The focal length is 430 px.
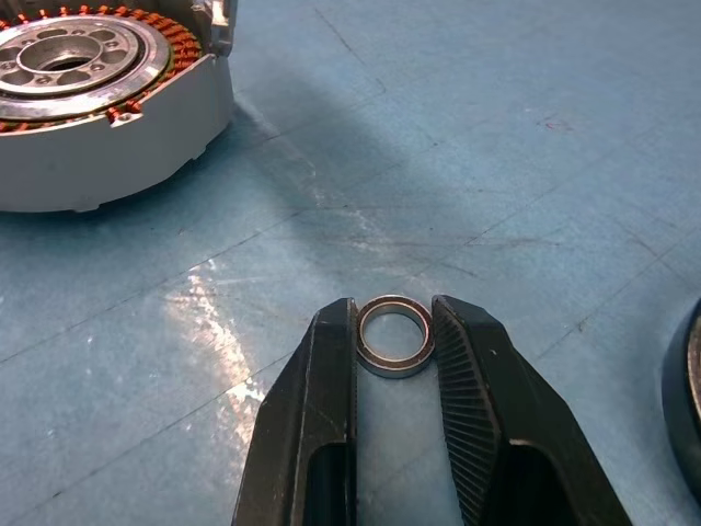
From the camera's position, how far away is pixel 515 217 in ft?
0.42

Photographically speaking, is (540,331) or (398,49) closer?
(540,331)

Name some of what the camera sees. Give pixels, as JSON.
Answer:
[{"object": "small metal ring", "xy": [393, 334]}]

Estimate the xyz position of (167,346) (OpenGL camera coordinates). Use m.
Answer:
(-0.042, -0.020, -0.102)

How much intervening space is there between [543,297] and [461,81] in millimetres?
104

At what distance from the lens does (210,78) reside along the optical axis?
0.12m

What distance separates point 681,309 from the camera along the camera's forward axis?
0.11 metres

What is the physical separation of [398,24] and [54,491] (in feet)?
0.71

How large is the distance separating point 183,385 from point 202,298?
0.91 inches

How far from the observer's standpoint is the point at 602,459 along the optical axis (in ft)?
0.29

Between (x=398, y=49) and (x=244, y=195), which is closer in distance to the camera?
(x=244, y=195)

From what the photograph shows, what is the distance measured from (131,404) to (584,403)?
99 millimetres

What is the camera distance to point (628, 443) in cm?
9.0

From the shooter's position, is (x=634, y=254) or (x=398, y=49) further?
(x=398, y=49)

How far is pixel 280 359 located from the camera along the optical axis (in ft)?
0.33

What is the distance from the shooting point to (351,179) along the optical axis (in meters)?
0.14

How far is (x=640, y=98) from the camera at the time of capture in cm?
17.0

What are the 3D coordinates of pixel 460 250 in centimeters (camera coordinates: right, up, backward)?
(3.1, 0.4, -11.9)
